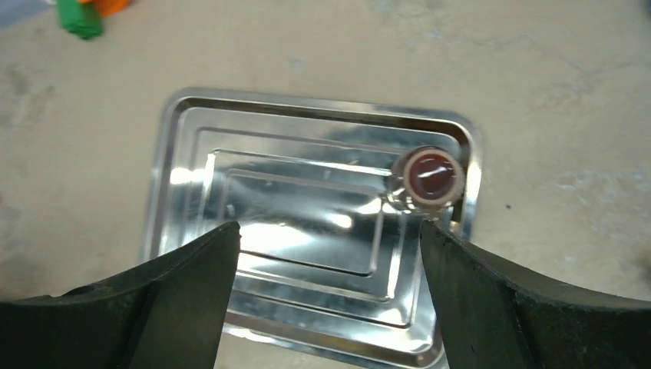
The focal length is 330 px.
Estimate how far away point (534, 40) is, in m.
0.320
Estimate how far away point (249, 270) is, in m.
0.364
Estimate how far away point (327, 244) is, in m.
0.349
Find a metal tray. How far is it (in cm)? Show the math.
Location: (274, 161)
Opposite edges: (295, 349), (325, 100)
Size in pixels = √((325 − 295)² + (349 − 100)²) = 251 px
Actual size ≈ 26.2 cm
Distance = focal length × actual size / size in pixels = 330 × 26.2 / 251 = 34.4 cm
